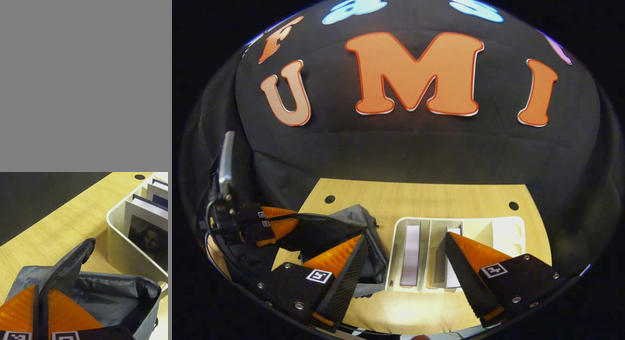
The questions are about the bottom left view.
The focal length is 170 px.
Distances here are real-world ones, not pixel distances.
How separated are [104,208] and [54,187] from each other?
0.734 ft

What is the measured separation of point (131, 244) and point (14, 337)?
30.1 centimetres

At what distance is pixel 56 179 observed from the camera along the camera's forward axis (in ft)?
1.684

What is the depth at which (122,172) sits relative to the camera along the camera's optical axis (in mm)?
773

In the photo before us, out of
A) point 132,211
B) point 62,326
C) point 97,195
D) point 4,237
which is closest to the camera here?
point 62,326

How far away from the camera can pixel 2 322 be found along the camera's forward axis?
84 millimetres

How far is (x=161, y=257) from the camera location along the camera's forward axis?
0.343 m

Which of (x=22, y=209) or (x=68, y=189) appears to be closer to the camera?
(x=22, y=209)

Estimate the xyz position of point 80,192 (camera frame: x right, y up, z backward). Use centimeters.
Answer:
(-0.4, 32.3, -68.4)

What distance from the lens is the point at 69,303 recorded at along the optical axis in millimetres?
119

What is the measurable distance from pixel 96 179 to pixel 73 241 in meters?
0.402

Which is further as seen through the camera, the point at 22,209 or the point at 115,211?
the point at 22,209

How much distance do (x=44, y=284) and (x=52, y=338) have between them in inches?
2.74

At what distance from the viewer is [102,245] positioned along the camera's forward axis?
54.4 centimetres

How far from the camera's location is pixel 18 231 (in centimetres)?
56.9

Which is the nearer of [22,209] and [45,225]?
[22,209]

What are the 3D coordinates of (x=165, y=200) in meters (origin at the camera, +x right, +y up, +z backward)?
(0.202, 0.130, -0.332)

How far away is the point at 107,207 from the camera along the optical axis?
2.081ft

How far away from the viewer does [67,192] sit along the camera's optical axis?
61.6cm

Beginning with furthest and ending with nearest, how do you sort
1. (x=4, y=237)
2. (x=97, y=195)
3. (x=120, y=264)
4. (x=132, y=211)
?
(x=97, y=195), (x=4, y=237), (x=120, y=264), (x=132, y=211)

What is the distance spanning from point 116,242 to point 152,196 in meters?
0.156

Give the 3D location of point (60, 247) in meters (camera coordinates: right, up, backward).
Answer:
(-0.078, 0.032, -0.548)

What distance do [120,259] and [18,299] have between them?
341 millimetres
